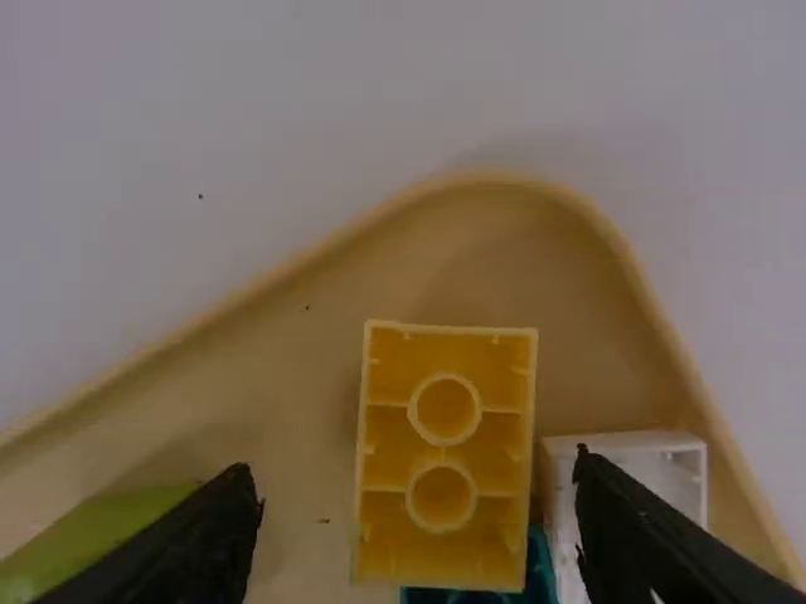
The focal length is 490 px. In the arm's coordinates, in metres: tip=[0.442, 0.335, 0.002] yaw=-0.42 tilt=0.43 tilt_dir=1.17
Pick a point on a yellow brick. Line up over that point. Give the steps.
Yellow brick: at (445, 423)
Where the gripper would land: (416, 485)
Error right in the image ≈ 0.005 m
Error up in the image ≈ 0.012 m
Image right, in the arm's axes = (cos(yaw), sin(yaw)) = (cos(-0.42), sin(-0.42)) = (0.913, -0.408)
Image up, in the arm's axes = (-sin(yaw), cos(yaw)) = (0.408, 0.913)
Move = error right × image right + error up × image up = 0.005 × (0.913, -0.408) + 0.012 × (0.408, 0.913) = (0.009, 0.009) m
New position = tip + move = (0.442, 0.335) + (0.009, 0.009) = (0.451, 0.344) m
Length of the move = √(0.009² + 0.009²) = 0.013 m
Lined up already (within 0.02 m)? 0.013 < 0.02, so yes
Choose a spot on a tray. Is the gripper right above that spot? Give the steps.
Tray: at (630, 283)
Where the gripper would land: (416, 485)
Error right in the image ≈ 0.049 m
Error up in the image ≈ 0.039 m
Image right, in the arm's axes = (cos(yaw), sin(yaw)) = (cos(-0.42), sin(-0.42)) = (0.913, -0.408)
Image up, in the arm's axes = (-sin(yaw), cos(yaw)) = (0.408, 0.913)
Move = error right × image right + error up × image up = 0.049 × (0.913, -0.408) + 0.039 × (0.408, 0.913) = (0.061, 0.016) m
New position = tip + move = (0.442, 0.335) + (0.061, 0.016) = (0.503, 0.351) m
Length of the move = √(0.061² + 0.016²) = 0.063 m
Lined up (within 0.02 m)? 0.063 ≥ 0.02, so no
